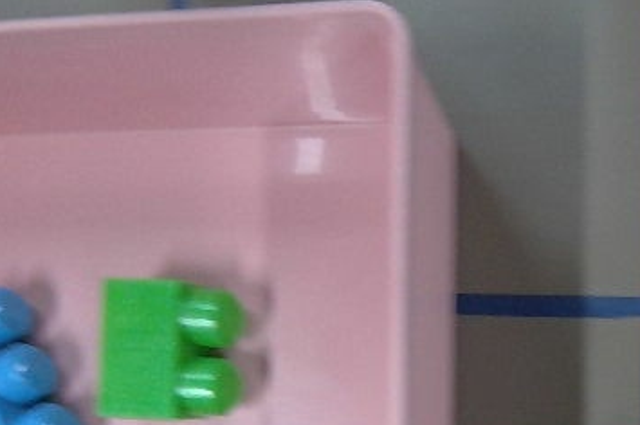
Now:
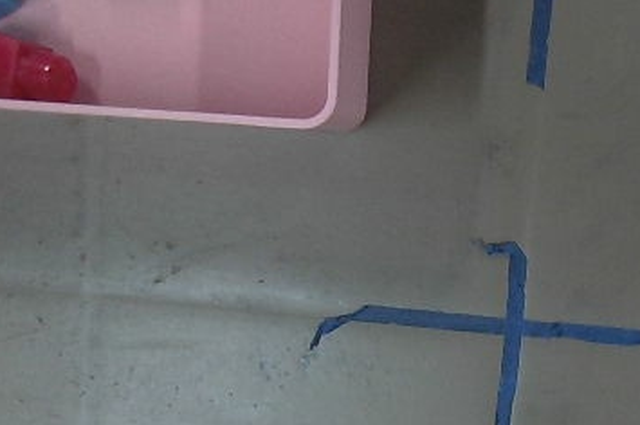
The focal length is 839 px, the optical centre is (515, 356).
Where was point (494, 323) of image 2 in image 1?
out of view
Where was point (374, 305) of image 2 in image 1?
out of view
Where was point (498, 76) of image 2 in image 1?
out of view
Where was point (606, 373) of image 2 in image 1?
out of view
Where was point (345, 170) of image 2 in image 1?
out of view
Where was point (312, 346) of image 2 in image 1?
out of view
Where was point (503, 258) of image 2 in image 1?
out of view
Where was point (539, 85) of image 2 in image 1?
out of view
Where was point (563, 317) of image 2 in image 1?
out of view
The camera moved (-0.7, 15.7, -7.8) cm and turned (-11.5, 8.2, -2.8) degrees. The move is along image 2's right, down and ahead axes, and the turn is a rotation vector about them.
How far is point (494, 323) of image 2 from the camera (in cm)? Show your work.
Same point in image 1: out of view, so can't triangulate
Depth by eye ≈ 48.3 cm
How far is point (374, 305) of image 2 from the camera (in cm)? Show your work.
Same point in image 1: out of view, so can't triangulate
Depth by eye ≈ 48.5 cm
